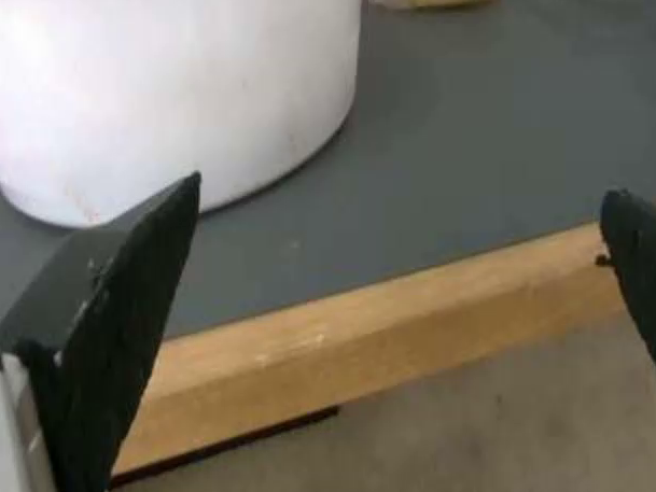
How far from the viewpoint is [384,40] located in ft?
1.146

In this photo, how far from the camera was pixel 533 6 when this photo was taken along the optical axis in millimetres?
364

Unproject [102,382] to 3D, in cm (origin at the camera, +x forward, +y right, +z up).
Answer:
(8.9, -3.7, -1.7)

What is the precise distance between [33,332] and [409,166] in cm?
18.0

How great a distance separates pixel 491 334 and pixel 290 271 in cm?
7.4

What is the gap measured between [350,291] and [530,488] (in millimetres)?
968

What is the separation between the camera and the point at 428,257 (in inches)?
7.56

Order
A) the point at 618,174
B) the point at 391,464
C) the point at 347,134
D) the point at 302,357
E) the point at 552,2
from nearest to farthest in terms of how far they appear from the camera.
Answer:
the point at 302,357 < the point at 618,174 < the point at 347,134 < the point at 552,2 < the point at 391,464

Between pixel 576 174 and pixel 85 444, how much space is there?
199 millimetres

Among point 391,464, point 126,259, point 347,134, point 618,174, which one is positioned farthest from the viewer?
point 391,464

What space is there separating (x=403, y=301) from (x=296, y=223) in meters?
0.058

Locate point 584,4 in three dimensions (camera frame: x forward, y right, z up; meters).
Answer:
(0.355, 0.183, 0.129)

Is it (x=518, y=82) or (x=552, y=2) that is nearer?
(x=518, y=82)

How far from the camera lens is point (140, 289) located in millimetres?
101

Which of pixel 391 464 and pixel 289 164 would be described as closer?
pixel 289 164

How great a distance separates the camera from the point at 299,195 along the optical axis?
0.752 feet

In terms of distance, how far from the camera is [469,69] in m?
0.303

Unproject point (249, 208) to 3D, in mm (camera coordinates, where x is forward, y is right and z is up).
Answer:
(226, -33, 12)

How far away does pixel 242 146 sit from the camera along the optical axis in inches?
8.41

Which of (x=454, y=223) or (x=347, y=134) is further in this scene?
(x=347, y=134)

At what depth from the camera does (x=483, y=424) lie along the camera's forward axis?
1.109 m

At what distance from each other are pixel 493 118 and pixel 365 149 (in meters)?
0.067

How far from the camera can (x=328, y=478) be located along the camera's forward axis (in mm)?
1083
